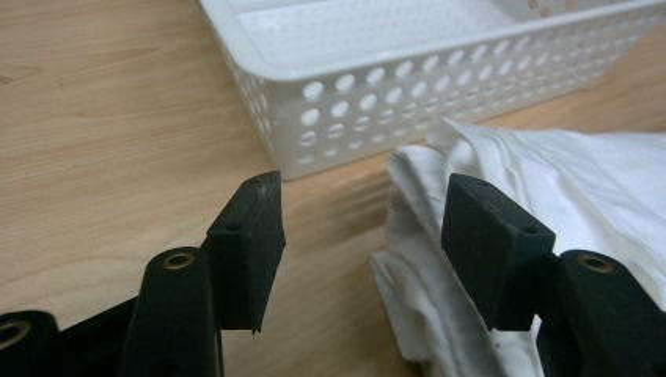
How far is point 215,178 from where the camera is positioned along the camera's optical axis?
7.57 inches

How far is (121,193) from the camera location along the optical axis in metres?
0.181

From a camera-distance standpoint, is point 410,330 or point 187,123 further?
point 187,123

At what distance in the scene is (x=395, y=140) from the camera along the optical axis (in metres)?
0.206

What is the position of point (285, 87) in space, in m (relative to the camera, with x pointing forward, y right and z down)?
(0.130, -0.018, -0.039)

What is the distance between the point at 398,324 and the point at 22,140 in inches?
8.97

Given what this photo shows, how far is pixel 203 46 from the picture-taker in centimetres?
25.2

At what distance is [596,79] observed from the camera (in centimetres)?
26.9

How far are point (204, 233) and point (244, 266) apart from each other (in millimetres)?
111

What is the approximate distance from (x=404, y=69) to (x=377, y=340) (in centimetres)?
12.3

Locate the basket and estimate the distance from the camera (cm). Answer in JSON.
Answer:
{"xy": [409, 87], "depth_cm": 16.6}

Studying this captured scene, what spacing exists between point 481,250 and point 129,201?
0.568 feet

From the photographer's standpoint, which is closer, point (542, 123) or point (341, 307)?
point (341, 307)

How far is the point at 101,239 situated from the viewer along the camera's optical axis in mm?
167

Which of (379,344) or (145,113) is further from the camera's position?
(145,113)

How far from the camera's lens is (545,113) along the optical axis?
0.253m

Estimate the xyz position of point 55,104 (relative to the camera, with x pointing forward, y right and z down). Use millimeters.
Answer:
(209, -171, -52)

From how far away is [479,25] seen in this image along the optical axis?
0.309m
